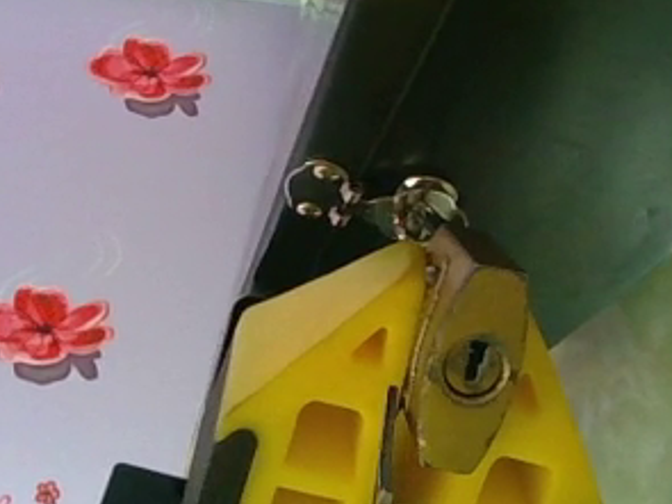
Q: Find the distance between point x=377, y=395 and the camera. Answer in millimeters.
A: I'd say 130 mm.
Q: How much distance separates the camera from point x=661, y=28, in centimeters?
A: Around 14.7 cm.
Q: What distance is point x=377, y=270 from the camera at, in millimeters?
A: It's roughly 137 mm from the lens.
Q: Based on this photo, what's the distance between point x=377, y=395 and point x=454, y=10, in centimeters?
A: Roughly 6.3 cm.
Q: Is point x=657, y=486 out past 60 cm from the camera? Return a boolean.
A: false
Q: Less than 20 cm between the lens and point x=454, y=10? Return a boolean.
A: true
